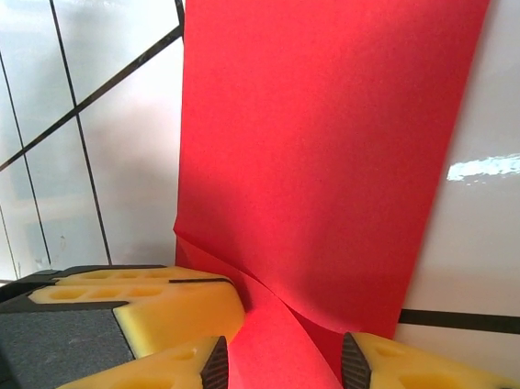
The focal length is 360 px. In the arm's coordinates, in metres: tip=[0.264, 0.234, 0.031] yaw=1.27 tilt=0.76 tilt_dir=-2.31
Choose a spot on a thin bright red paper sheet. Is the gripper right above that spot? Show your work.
Thin bright red paper sheet: pixel (321, 105)
Spot straight below the gripper: (329, 325)
Error right in the image ≈ -0.002 m
Error up in the image ≈ 0.063 m
Image right, in the arm's axes = (cos(yaw), sin(yaw)) = (cos(1.27), sin(1.27)) = (0.296, 0.955)
Image up, in the arm's axes = (-sin(yaw), cos(yaw)) = (-0.955, 0.296)
Move = error right × image right + error up × image up = -0.002 × (0.296, 0.955) + 0.063 × (-0.955, 0.296) = (-0.061, 0.017) m
New position = tip + move = (0.264, 0.234) + (-0.061, 0.017) = (0.203, 0.251) m
Length of the move = √((-0.061)² + 0.017²) = 0.063 m
Lined up (within 0.02 m)? 0.063 ≥ 0.02, so no
